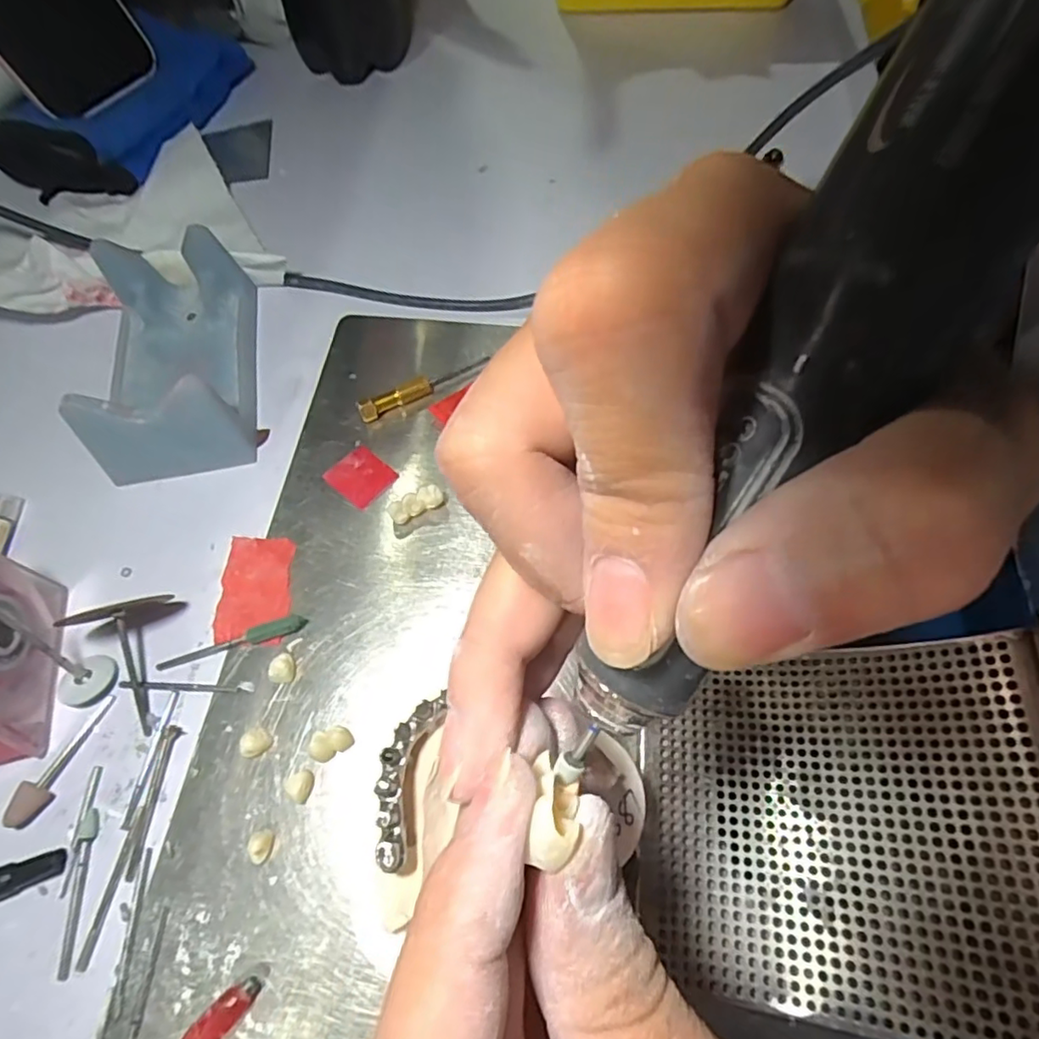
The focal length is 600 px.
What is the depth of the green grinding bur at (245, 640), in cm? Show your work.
Edges: (156, 667), (306, 620)
Physical size ≈ 5.8 cm
Size in the image = √((306 − 156)² + (667 − 620)²) = 157 px
Depth = focal length × physical size ÷ size in the image = 600 × 5.8 ÷ 157 = 22.2 cm
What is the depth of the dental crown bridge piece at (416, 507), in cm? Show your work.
Edges: (390, 517), (442, 491)
Physical size ≈ 2.4 cm
Size in the image = √((442 − 390)² + (517 − 491)²) = 58 px
Depth = focal length × physical size ÷ size in the image = 600 × 2.4 ÷ 58 = 24.8 cm
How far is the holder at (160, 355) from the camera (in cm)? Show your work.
Edges: (188, 226), (186, 476)
Physical size ≈ 10.8 cm
Size in the image = √((188 − 186)² + (476 − 226)²) = 250 px
Depth = focal length × physical size ÷ size in the image = 600 × 10.8 ÷ 250 = 25.9 cm
